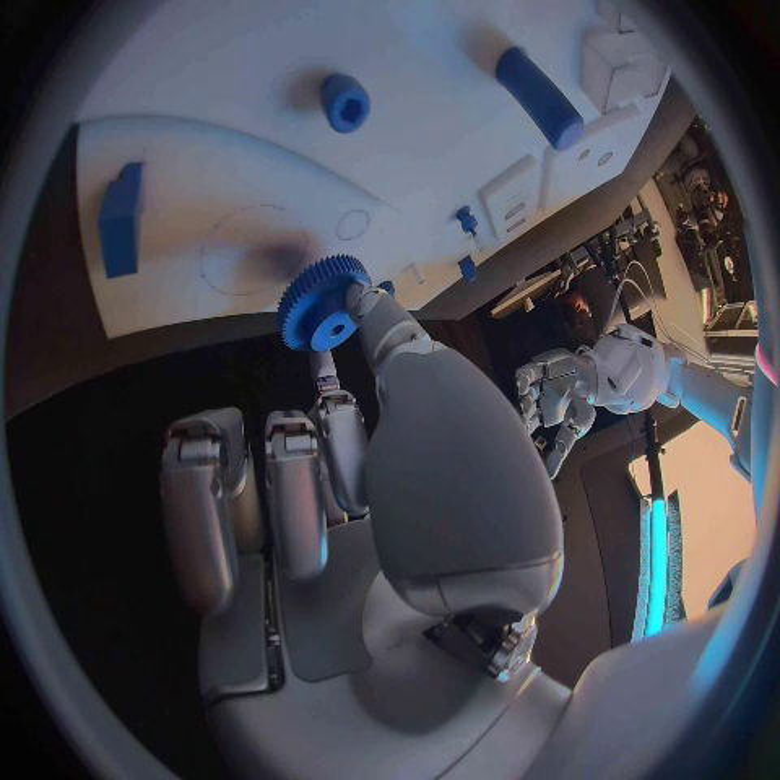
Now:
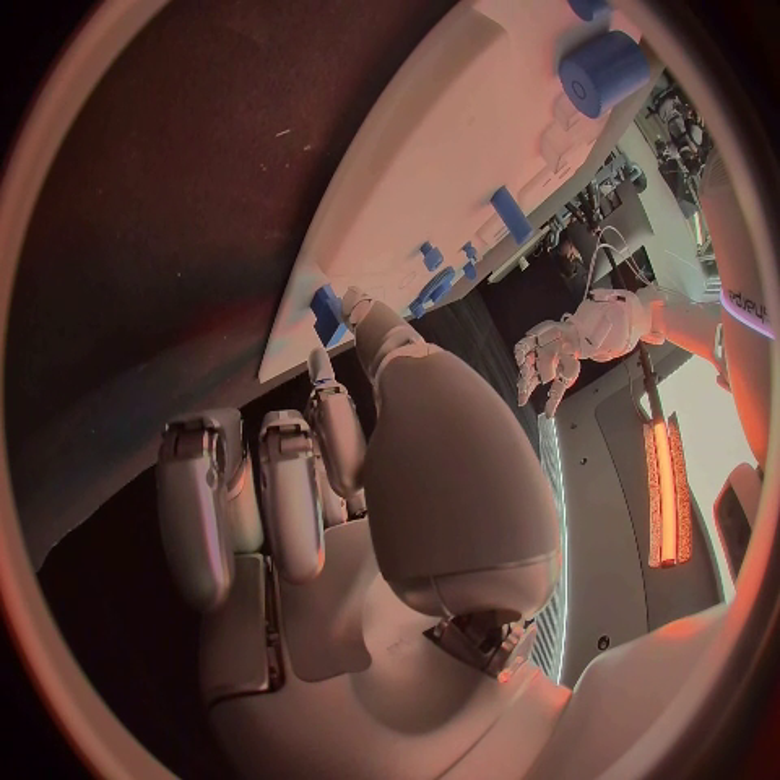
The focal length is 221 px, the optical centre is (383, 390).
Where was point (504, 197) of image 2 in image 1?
[525, 63]
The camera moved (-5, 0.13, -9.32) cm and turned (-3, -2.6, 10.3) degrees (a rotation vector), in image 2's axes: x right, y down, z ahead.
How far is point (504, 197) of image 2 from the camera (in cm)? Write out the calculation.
Match in image 1: (525, 63)
Lens distortion: too large to triangulate
Depth by eye ≈ 12.1 cm
